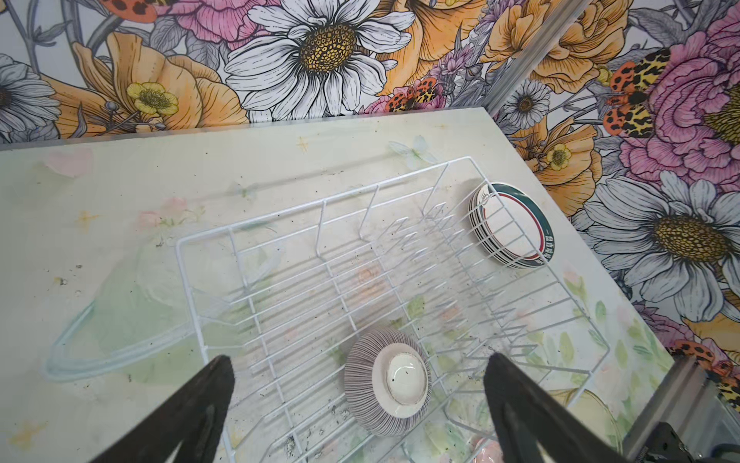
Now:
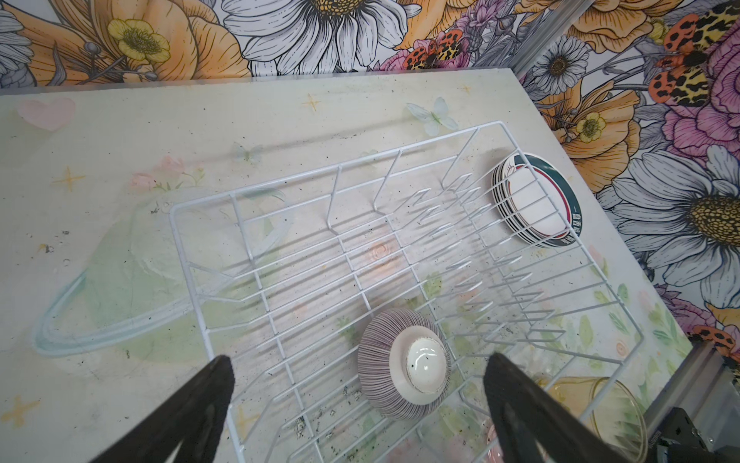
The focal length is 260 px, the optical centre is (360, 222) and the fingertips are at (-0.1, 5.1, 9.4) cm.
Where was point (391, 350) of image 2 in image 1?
[374, 366]
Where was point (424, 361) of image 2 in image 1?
[403, 375]
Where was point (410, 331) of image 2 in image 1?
[390, 348]
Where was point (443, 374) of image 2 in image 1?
[422, 387]
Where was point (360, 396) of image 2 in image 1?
[348, 415]
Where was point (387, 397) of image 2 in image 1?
[371, 412]
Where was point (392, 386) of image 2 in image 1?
[374, 400]
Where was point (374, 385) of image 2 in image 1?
[359, 401]
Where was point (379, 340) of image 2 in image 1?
[363, 358]
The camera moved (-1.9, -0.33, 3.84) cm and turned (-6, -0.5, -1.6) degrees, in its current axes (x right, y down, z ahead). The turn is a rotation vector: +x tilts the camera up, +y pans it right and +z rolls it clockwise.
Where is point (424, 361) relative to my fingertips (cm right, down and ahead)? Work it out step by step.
In image 1: (403, 375)
Lens distortion: small
Without the rotation = (403, 375) rotated by (6, 0.5, 1.6) degrees = (399, 342)
Parallax in x = 399 - 424 = -25 px
Pixels from centre = 399 - 360 = 39 px
Depth = (focal length · move right - pixels from centre · move ahead) / parallax = (260 · (-1.9) - 39 · 3.84) / (-25) = (-494 - 149.76) / (-25) = -643.76 / (-25) = 25.8 cm
Right of the camera ≈ 6.3 cm
Down from the camera ≈ 12.8 cm
From the fingertips = (right, down, depth) - fingertips = (6.3, 12.8, 25.8) - (-0.1, 5.1, 9.4) = (6.4, 7.7, 16.4) cm
Between the fingers? no
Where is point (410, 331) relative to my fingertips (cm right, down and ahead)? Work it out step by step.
In image 1: (390, 348)
Lens distortion: small
Without the rotation = (390, 348) rotated by (6, 0.5, 1.6) degrees = (388, 317)
Parallax in x = 388 - 410 = -22 px
Pixels from centre = 388 - 360 = 28 px
Depth = (focal length · move right - pixels from centre · move ahead) / parallax = (260 · (-1.9) - 28 · 3.84) / (-22) = (-494 - 107.52) / (-22) = -601.52 / (-22) = 27.3 cm
Right of the camera ≈ 5.2 cm
Down from the camera ≈ 10.7 cm
From the fingertips = (right, down, depth) - fingertips = (5.2, 10.7, 27.3) - (-0.1, 5.1, 9.4) = (5.3, 5.6, 17.9) cm
Between the fingers? no
